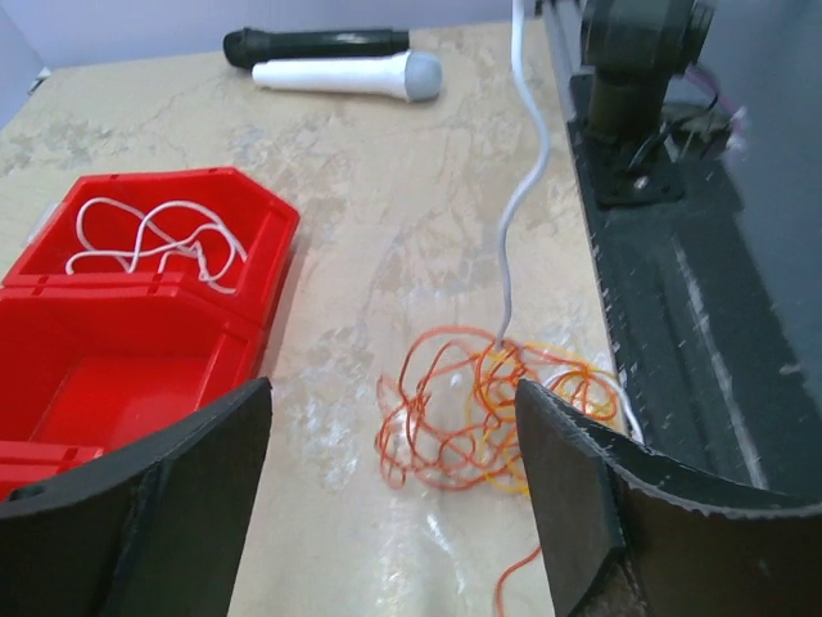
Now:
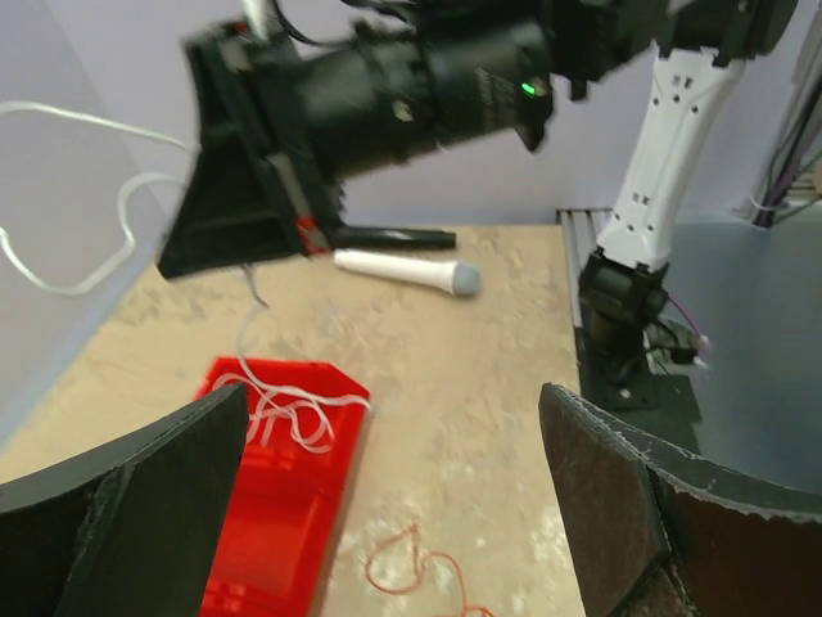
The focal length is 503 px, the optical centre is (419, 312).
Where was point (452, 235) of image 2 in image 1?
[404, 34]
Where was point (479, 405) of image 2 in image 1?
[447, 219]
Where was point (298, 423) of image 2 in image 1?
[205, 260]
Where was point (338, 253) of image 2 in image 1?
[257, 68]
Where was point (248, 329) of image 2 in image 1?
[145, 166]
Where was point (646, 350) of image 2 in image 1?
[664, 135]
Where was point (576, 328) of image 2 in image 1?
[568, 123]
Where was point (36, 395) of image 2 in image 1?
out of view
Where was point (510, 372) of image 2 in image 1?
[486, 179]
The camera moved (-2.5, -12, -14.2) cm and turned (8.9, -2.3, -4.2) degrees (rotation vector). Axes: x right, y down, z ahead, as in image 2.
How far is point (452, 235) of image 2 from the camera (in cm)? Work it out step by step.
Same point in image 1: (404, 34)
Lens distortion: small
Without the rotation = (404, 34) rotated by (-8.9, 2.3, 4.2) degrees = (441, 129)
Disparity in y = 129 - 235 = -106 px
Pixels from centre = 129 - 312 = -183 px
Depth = (focal length * move down - pixels from centre * move ahead) / disparity = (503 * (-12) - (-183) * (-14.2)) / (-106) = (-6036 - 2598.6) / (-106) = -8634.6 / (-106) = 81.5 cm
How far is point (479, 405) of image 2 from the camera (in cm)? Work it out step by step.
Same point in image 1: (447, 219)
Lens distortion: small
Without the rotation = (447, 219) rotated by (-8.9, 2.3, 4.2) degrees = (471, 301)
Disparity in y = 301 - 405 = -104 px
Pixels from centre = 301 - 312 = -11 px
Depth = (focal length * move down - pixels from centre * move ahead) / disparity = (503 * (-12) - (-11) * (-14.2)) / (-104) = (-6036 - 156.2) / (-104) = -6192.2 / (-104) = 59.5 cm
